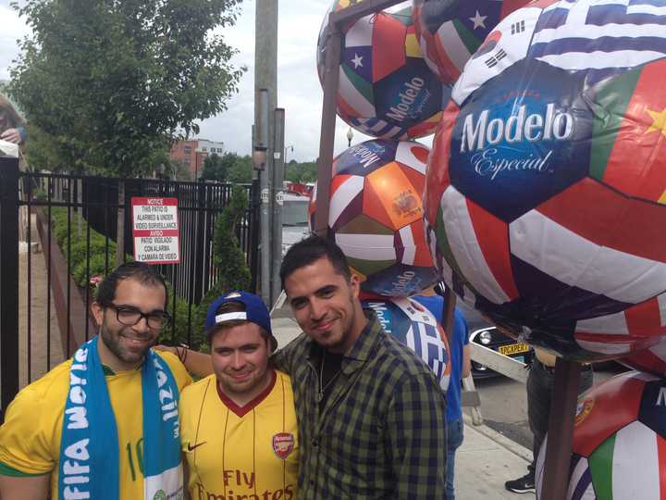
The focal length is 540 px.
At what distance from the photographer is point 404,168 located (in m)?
2.55

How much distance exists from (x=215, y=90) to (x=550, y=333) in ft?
16.7

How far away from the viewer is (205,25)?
5543 mm

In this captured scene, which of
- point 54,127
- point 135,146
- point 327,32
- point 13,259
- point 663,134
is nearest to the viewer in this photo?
point 663,134

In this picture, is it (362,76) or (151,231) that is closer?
(362,76)

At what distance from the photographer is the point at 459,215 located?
1257mm

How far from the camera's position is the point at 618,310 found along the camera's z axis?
1.18 meters

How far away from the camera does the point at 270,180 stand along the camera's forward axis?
20.5 ft

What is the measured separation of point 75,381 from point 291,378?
698 mm

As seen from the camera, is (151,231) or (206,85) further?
(206,85)

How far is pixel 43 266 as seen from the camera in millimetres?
12961

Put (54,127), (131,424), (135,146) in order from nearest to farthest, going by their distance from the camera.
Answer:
(131,424) < (135,146) < (54,127)

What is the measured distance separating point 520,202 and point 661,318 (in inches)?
16.4

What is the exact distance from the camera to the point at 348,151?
2.74m

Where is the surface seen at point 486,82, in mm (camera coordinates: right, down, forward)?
(357, -389, 1261)

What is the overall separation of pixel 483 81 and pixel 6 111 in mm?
12934

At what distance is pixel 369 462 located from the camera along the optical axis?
1548 mm

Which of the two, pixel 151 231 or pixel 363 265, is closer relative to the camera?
pixel 363 265

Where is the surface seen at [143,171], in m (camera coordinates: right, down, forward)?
(-2.09, -0.86, 5.97)

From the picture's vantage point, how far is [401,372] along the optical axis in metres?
1.55

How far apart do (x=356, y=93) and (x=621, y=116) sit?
1.67 m

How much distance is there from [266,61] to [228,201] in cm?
209

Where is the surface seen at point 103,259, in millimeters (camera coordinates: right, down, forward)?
(-3154, 133, 7426)
